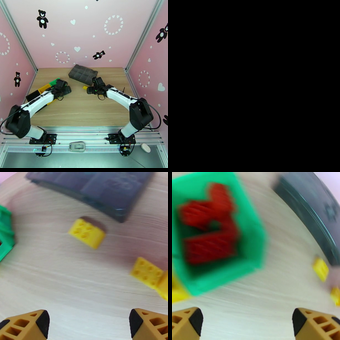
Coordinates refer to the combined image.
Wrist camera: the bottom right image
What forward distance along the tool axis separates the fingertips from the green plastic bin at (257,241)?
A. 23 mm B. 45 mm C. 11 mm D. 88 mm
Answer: D.
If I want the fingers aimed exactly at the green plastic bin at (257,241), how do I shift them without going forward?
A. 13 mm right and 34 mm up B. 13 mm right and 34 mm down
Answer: A.
